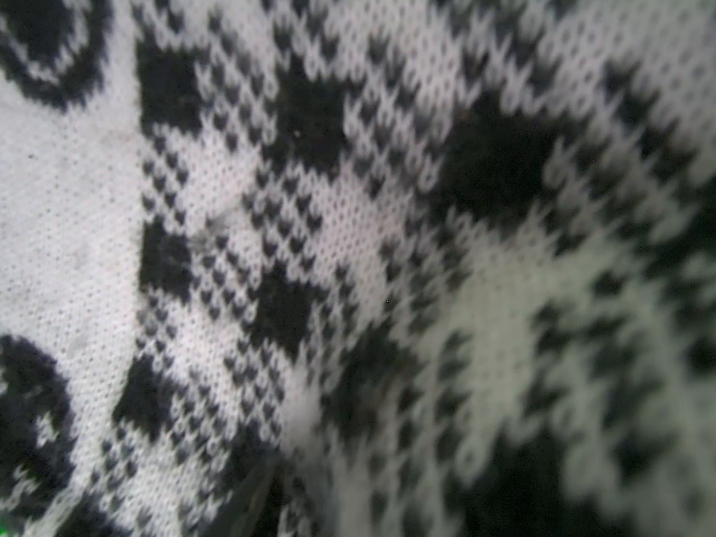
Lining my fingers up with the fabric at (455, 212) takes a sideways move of 15 millimeters to the right.
